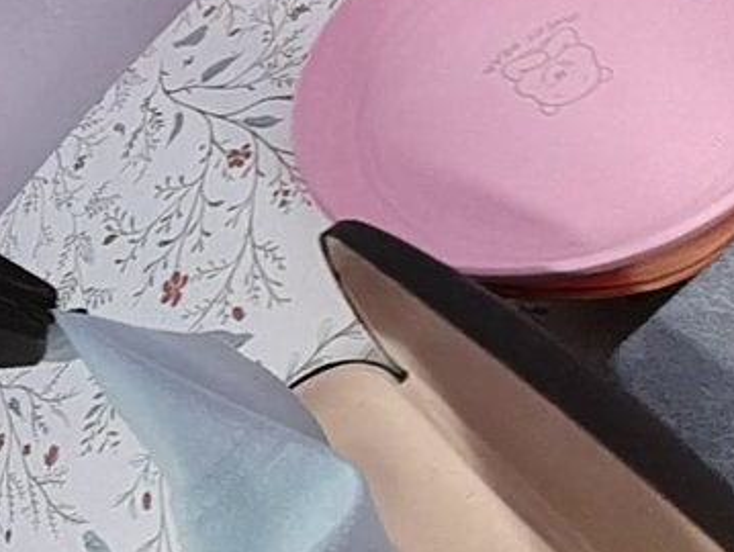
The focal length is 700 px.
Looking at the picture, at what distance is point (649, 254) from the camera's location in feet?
0.55

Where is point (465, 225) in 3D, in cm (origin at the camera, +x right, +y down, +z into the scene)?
(3.2, -1.7, 22.9)

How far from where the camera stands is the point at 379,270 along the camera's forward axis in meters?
0.17

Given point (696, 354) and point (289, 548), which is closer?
point (289, 548)

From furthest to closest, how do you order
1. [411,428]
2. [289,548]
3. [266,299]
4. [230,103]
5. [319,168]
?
[230,103] > [266,299] > [319,168] > [411,428] > [289,548]

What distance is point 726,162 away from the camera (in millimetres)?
189

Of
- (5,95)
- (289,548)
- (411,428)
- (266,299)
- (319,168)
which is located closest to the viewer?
(289,548)

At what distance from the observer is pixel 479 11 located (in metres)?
0.28

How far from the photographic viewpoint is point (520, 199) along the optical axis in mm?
224

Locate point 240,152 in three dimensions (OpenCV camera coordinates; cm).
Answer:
(-6.3, -6.3, 34.7)

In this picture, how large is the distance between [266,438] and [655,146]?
0.16 m

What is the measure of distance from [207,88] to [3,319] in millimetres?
307

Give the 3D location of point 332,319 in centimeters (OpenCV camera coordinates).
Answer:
(-1.3, 1.7, 26.3)

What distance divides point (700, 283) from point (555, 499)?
0.07 metres

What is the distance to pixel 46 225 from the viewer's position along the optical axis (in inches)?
16.94

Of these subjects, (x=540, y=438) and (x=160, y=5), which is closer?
(x=540, y=438)

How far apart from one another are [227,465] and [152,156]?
31.0cm

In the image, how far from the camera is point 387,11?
0.29 m

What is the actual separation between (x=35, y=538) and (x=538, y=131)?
283 mm

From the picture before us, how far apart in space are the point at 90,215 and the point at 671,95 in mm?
327

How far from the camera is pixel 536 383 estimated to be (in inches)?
5.31

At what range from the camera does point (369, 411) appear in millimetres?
218

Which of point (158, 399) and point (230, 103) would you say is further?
point (230, 103)
